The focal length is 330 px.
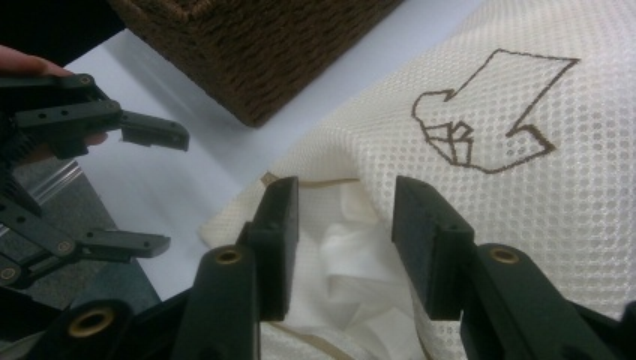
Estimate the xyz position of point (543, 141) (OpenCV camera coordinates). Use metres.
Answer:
(0.089, -0.015, 0.128)

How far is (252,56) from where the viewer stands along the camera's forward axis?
0.242 m

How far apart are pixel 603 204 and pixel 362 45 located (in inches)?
10.04

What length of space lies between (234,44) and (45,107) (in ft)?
0.390

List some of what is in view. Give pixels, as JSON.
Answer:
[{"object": "brown outline drawing", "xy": [486, 113]}]

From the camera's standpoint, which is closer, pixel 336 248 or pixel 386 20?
pixel 336 248

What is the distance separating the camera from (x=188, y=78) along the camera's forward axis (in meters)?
0.345

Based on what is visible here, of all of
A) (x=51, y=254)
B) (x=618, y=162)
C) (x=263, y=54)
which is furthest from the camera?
(x=263, y=54)

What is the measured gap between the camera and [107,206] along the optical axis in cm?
29.1

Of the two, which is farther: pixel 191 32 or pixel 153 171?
pixel 153 171

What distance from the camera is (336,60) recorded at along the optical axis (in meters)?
0.316

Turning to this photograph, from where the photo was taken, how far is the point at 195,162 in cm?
29.4

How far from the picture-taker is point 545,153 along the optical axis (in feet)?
0.414

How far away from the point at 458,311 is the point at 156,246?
6.41 inches

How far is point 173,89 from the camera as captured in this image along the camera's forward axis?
1.120ft

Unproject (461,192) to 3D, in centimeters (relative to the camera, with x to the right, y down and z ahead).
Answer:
(6.1, 0.5, 13.7)

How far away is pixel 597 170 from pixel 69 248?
231 mm

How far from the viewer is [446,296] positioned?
72 millimetres
